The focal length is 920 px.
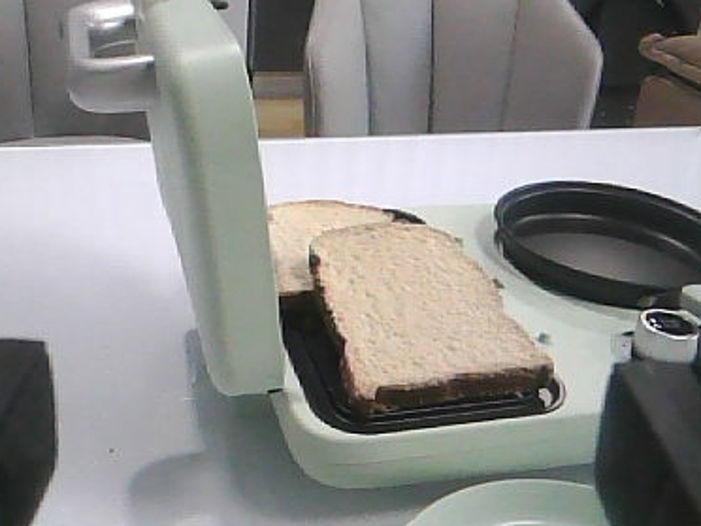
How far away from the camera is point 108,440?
511 millimetres

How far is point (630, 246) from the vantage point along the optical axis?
2.191 ft

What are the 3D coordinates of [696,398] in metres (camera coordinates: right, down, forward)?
(0.036, 0.014, 0.100)

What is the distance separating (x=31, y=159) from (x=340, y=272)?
1.493 ft

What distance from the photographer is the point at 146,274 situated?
2.235 ft

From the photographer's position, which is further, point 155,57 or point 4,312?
point 4,312

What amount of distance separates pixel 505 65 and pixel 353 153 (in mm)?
622

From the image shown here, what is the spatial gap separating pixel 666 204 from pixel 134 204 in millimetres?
429

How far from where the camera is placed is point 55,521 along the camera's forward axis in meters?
0.456

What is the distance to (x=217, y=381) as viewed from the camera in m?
0.412

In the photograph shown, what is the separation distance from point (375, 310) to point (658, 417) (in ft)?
1.315

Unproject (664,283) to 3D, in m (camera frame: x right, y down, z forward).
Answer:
(0.205, 0.013, 0.613)

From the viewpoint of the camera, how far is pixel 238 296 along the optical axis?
1.249 ft

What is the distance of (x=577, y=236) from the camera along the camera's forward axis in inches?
26.45

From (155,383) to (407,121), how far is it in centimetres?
99.9

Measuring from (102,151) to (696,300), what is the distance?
582 millimetres

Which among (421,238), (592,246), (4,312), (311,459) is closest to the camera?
(311,459)

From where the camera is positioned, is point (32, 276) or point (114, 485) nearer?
point (114, 485)

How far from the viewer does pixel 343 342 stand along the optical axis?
47.7 centimetres

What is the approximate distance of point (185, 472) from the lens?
493 millimetres

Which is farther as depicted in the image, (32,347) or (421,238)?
(421,238)

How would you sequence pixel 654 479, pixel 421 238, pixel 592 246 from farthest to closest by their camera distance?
pixel 592 246 > pixel 421 238 > pixel 654 479

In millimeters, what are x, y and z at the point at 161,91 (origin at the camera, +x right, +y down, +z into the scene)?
(-77, -69, 369)
